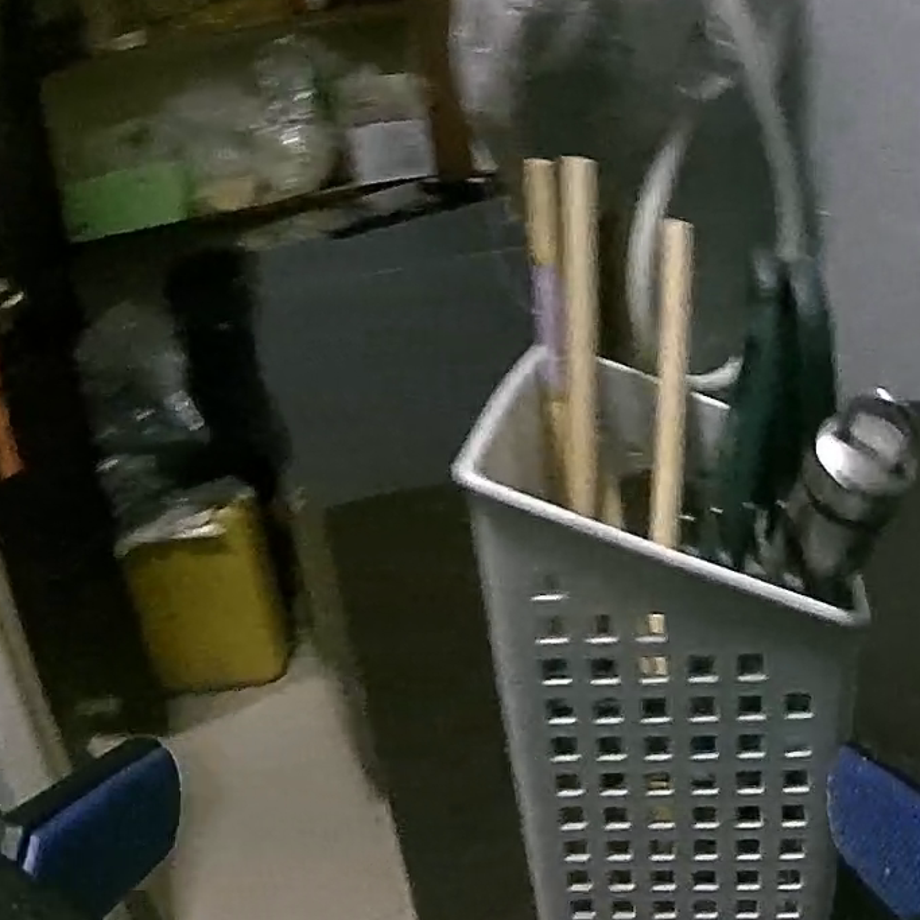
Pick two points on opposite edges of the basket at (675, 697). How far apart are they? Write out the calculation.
Actual span ≈ 7.4 cm
Edges: (503, 711), (857, 645)
Apparent span = √((857 − 503)² + (711 − 645)²) = 360 px
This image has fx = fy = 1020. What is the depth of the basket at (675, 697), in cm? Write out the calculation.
Distance from the camera = focal length × actual span / apparent span = 1020 × 7.4 / 360 = 21.0 cm
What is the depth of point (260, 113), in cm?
198.5
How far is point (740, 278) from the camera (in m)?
0.934
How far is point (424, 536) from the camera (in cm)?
61.9
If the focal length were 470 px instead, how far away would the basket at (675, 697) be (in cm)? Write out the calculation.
Distance from the camera = focal length × actual span / apparent span = 470 × 7.4 / 360 = 9.7 cm
